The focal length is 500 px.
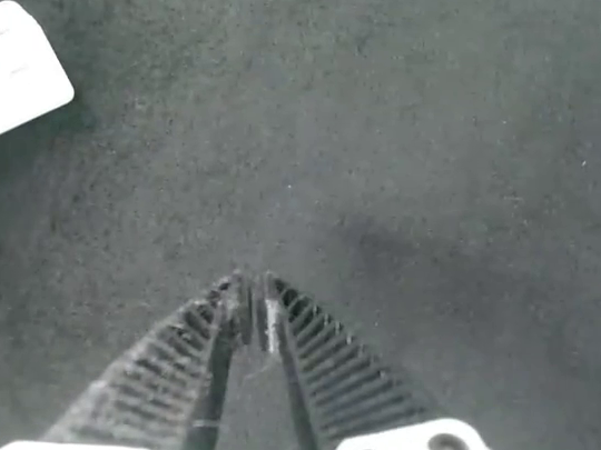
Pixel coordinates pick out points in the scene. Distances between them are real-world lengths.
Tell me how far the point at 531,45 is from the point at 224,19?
0.380ft

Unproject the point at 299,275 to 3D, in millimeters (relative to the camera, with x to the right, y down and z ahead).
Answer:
(0, 18, 183)

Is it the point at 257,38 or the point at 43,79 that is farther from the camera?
the point at 257,38

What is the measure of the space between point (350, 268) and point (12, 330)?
0.118 m

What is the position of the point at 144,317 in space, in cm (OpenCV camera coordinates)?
(-5.5, 3.2, 17.6)

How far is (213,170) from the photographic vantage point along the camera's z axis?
0.179 m

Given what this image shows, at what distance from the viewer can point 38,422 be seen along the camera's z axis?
0.172 m

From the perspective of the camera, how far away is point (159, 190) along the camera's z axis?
17.6 centimetres

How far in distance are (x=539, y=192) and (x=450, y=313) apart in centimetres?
5.8

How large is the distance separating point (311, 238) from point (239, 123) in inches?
1.91

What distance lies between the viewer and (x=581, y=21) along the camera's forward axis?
0.196 metres

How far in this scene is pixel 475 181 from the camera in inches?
7.54

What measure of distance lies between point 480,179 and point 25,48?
0.528 feet

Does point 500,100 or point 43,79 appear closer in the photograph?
point 43,79

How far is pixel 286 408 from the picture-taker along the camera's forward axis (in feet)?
0.601

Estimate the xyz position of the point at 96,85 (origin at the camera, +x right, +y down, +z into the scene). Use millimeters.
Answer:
(-70, -48, 173)

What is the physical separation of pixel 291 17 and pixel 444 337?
0.131 metres

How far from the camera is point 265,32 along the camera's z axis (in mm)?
180

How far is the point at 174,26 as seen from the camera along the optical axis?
0.176 meters

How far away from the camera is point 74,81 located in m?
0.172
